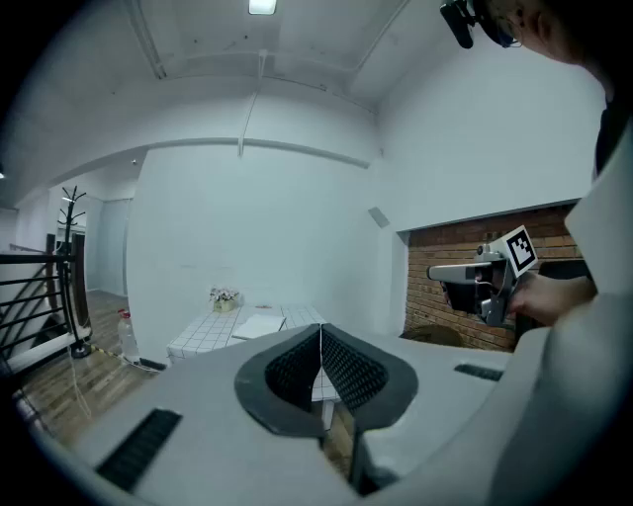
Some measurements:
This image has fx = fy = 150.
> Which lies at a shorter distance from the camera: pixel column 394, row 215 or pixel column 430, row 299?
pixel column 430, row 299
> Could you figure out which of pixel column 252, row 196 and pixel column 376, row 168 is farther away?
pixel column 376, row 168
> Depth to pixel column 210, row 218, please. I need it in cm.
101.2 cm
